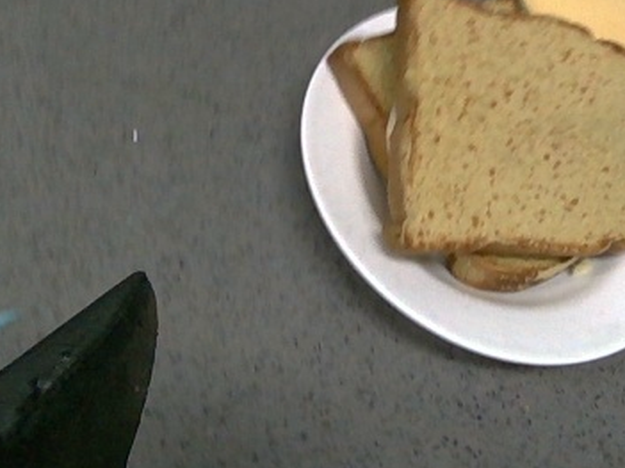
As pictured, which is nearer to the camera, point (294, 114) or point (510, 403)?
point (510, 403)

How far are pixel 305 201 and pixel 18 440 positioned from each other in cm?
26.3

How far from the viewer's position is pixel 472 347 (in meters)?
0.278

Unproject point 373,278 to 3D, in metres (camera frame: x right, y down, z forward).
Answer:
(0.024, 0.017, 0.282)

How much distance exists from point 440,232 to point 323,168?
0.060m

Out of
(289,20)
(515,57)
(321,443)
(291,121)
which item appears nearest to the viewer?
(321,443)

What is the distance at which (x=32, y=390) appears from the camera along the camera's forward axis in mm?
79

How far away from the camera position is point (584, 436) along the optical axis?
30.6 cm

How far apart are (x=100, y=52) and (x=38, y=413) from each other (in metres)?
0.304

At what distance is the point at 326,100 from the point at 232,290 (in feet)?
0.321

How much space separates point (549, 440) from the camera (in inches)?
11.86

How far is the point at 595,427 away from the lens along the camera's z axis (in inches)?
12.17

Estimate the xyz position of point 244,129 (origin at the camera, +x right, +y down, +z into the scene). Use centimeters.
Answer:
(-3.2, -5.1, 34.6)

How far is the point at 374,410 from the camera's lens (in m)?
0.291

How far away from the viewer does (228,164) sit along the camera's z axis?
1.095ft

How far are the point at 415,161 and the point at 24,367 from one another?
0.216m

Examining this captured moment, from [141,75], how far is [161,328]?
0.131 m

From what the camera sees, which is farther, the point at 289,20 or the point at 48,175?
the point at 289,20

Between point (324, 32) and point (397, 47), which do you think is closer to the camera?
point (397, 47)

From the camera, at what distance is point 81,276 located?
292mm

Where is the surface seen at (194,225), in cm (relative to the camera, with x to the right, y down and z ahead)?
(-5.0, -0.4, 31.5)

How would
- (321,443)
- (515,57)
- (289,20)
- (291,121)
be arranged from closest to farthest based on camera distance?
(321,443) < (515,57) < (291,121) < (289,20)

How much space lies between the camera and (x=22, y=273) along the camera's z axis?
288mm
